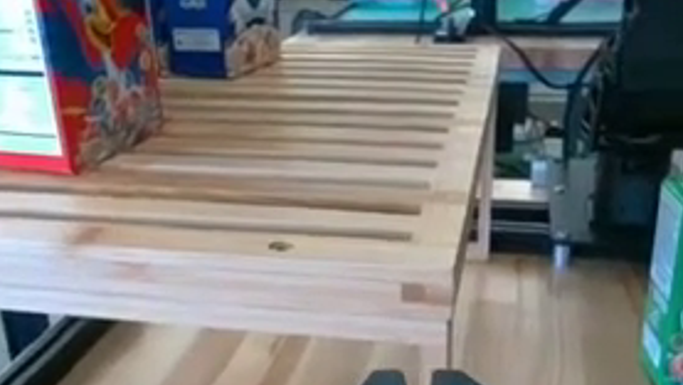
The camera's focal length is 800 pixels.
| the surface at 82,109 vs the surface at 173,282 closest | The surface at 173,282 |
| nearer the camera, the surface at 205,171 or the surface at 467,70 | The surface at 205,171 |
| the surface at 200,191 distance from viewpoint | 31.1 centimeters |
